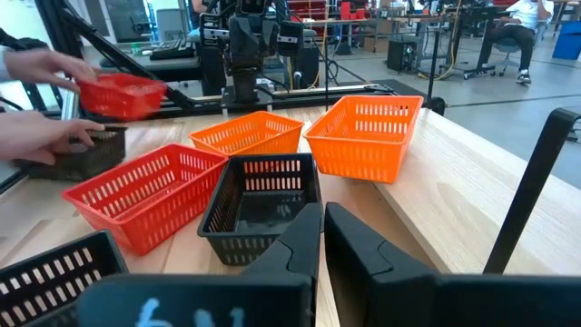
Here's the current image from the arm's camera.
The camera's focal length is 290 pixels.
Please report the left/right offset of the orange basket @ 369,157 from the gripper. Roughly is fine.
right by 8 centimetres

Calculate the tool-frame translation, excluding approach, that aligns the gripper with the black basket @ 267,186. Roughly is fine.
left by 5 centimetres / down by 13 centimetres

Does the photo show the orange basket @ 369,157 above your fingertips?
yes

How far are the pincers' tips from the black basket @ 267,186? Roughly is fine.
33 centimetres

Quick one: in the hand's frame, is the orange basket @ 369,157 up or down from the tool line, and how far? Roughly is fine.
down by 7 centimetres

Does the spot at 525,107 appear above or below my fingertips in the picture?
above

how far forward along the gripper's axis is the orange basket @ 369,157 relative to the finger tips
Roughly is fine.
25 centimetres

